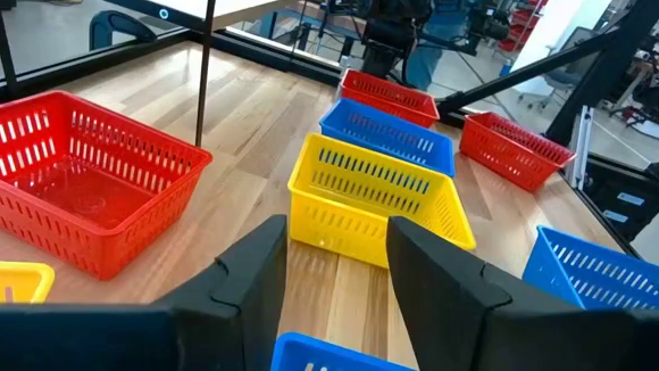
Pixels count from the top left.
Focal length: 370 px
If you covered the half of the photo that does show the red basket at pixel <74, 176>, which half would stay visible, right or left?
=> right
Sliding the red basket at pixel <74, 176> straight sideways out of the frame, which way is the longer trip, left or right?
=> right
